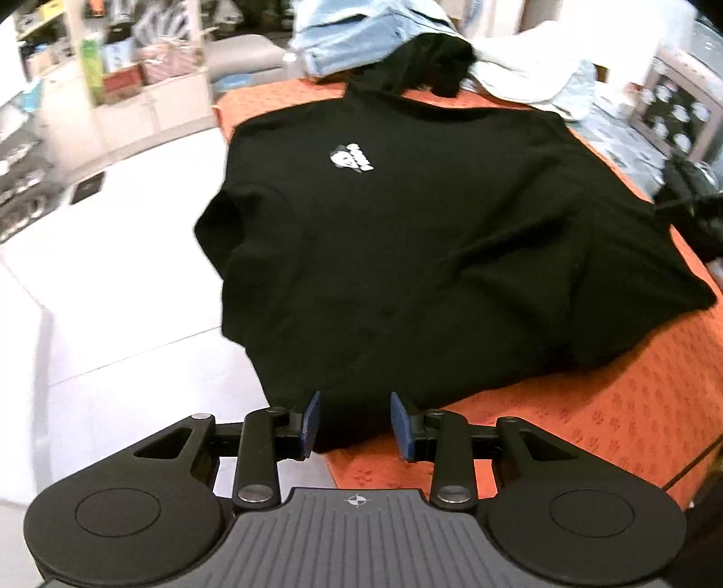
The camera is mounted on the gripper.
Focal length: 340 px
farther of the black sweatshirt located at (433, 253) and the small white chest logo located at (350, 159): the small white chest logo
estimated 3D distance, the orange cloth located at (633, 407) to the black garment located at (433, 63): 22 inches
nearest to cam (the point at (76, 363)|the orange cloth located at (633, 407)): the orange cloth located at (633, 407)
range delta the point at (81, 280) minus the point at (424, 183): 34 inches
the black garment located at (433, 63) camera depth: 18 inches
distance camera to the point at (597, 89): 26 inches
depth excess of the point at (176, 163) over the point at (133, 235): 13 inches
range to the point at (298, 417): 4 inches
